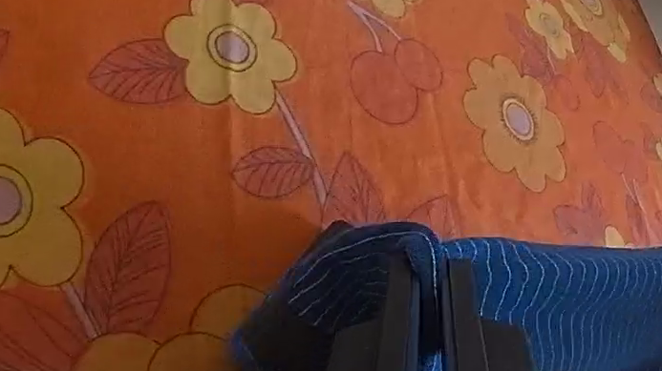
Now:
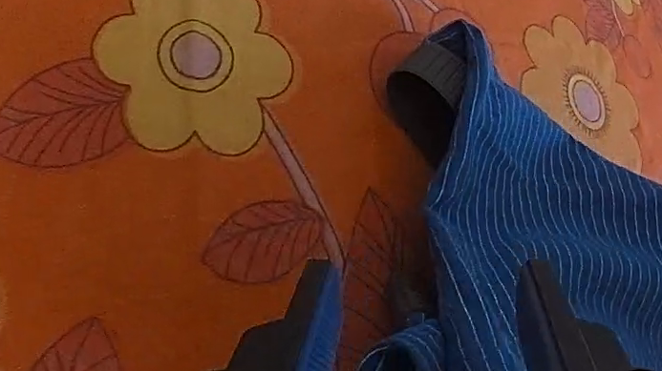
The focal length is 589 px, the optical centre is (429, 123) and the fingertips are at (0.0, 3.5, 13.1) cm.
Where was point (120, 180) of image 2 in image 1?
[179, 118]
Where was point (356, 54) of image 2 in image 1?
[341, 62]
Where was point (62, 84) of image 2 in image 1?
[142, 52]
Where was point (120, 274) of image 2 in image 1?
[175, 177]
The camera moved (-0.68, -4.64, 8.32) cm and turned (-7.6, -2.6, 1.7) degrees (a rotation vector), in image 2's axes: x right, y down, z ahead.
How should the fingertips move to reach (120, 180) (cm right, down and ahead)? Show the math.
In image 1: (179, 118)
Lens distortion: large, but it mostly cancels out here
With the camera's turn undone = (179, 118) rotated by (7.6, 2.6, -1.7) degrees = (207, 47)
Disparity in y = 47 - 180 = -133 px
Pixels from centre = 47 - 123 = -76 px
Depth = (focal length * move down - pixels from centre * move ahead) / disparity = (589 * (-4.64) - (-76) * 8.32) / (-133) = (-2732.96 - (-632.32)) / (-133) = -2100.64 / (-133) = 15.8 cm
Right of the camera: about -9.2 cm
Down from the camera: about 1.7 cm
Offset = (right, down, depth) - fingertips = (-9.2, 1.7, 15.8) - (0.0, 3.5, 13.1) = (-9.2, -1.8, 2.7) cm
Is that point where the fingertips would close? no
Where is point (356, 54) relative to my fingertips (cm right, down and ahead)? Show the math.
In image 1: (341, 62)
Lens distortion: small
With the camera's turn undone = (341, 62) rotated by (7.6, 2.6, -1.7) degrees = (364, -16)
Disparity in y = -16 - 54 = -70 px
Pixels from centre = -16 - 123 = -139 px
Depth = (focal length * move down - pixels from centre * move ahead) / disparity = (589 * (-4.64) - (-139) * 8.32) / (-70) = (-2732.96 - (-1156.48)) / (-70) = -1576.48 / (-70) = 22.5 cm
Right of the camera = (x - centre x) * depth / focal length = (356 - 429) * 22.5 / 589 = -2.8 cm
Down from the camera = (y - centre y) * depth / focal length = (54 - 123) * 22.5 / 589 = -2.6 cm
Offset = (right, down, depth) - fingertips = (-2.8, -2.6, 22.5) - (0.0, 3.5, 13.1) = (-2.8, -6.1, 9.4) cm
Is that point where the fingertips would close? no
